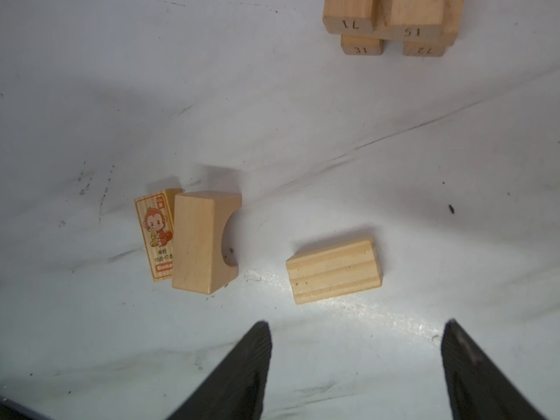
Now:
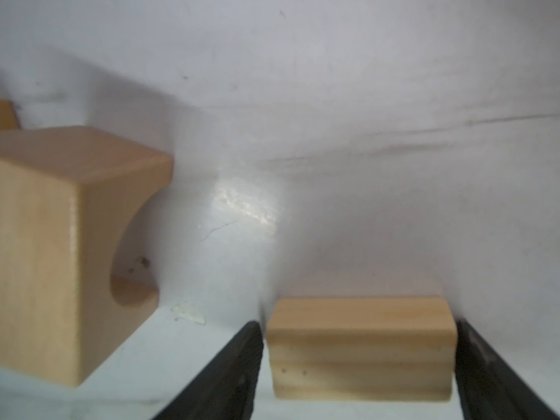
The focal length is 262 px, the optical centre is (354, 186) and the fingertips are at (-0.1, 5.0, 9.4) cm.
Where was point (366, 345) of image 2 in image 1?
[331, 259]
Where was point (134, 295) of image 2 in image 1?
[228, 264]
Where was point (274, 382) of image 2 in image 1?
[293, 293]
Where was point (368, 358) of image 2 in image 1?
[334, 267]
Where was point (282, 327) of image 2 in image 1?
[292, 259]
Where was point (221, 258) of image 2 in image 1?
[264, 239]
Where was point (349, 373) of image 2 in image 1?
[327, 278]
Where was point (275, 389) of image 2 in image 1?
[294, 297]
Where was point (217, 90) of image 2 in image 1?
[255, 163]
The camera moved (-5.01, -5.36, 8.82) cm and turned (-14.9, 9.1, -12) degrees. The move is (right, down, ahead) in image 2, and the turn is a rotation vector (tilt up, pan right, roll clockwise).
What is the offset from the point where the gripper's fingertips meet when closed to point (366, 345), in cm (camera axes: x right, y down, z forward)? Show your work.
Same point in image 1: (331, 259)
Lens distortion: small
With the camera's turn undone = (331, 259) rotated by (14.9, -9.1, 12) degrees = (282, 180)
Shift in y = 180 - 345 = -165 px
Pixels from centre = 180 - 186 = -6 px
Depth = (focal length * move down - pixels from centre * move ahead) / shift = (262 * (-5.36) - (-6) * 8.82) / (-165) = (-1404.32 - (-52.92)) / (-165) = -1351.4 / (-165) = 8.2 cm
Right of the camera ≈ 0.4 cm
Down from the camera ≈ 4.6 cm
From the fingertips = (right, down, depth) - fingertips = (0.4, 4.6, 8.2) - (-0.1, 5.0, 9.4) = (0.5, -0.4, -1.2) cm
Would closing now pinch that exact spot? yes
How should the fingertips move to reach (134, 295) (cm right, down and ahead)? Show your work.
Same point in image 1: (228, 264)
Lens distortion: small
With the camera's turn undone = (228, 264) rotated by (14.9, -9.1, 12) degrees = (170, 164)
Shift in y = 164 - 295 = -131 px
Pixels from centre = 164 - 186 = -22 px
Depth = (focal length * move down - pixels from centre * move ahead) / shift = (262 * (-5.36) - (-22) * 8.82) / (-131) = (-1404.32 - (-194.04)) / (-131) = -1210.28 / (-131) = 9.2 cm
Right of the camera ≈ -7.8 cm
Down from the camera ≈ 3.6 cm
From the fingertips = (right, down, depth) - fingertips = (-7.8, 3.6, 9.2) - (-0.1, 5.0, 9.4) = (-7.7, -1.4, -0.2) cm
Would closing now pinch that exact spot? no
